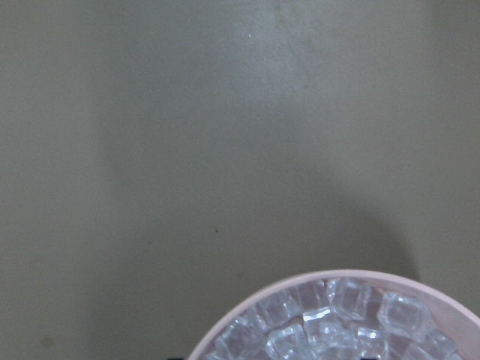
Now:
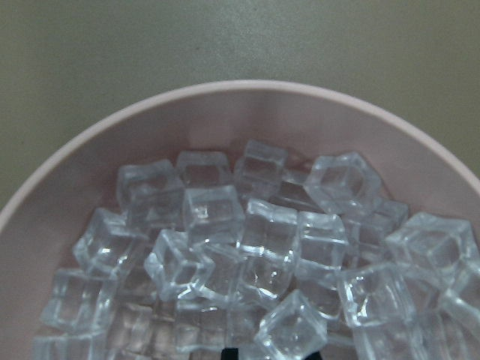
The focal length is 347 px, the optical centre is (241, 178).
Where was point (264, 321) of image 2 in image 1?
out of view
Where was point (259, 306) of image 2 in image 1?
out of view
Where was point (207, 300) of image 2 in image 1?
out of view
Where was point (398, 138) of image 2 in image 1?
[458, 313]
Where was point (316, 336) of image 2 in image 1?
out of view
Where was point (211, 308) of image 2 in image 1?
out of view
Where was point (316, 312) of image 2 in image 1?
out of view
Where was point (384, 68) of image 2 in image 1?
[435, 194]
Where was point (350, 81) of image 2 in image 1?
[408, 204]
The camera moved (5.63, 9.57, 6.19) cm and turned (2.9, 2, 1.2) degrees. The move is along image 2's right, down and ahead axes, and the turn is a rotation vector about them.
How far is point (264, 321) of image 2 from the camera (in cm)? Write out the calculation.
Match in image 1: out of view, so can't triangulate
Depth by eye ≈ 16.0 cm
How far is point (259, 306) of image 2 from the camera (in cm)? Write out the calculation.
Match in image 1: out of view, so can't triangulate
Depth by eye ≈ 16.2 cm
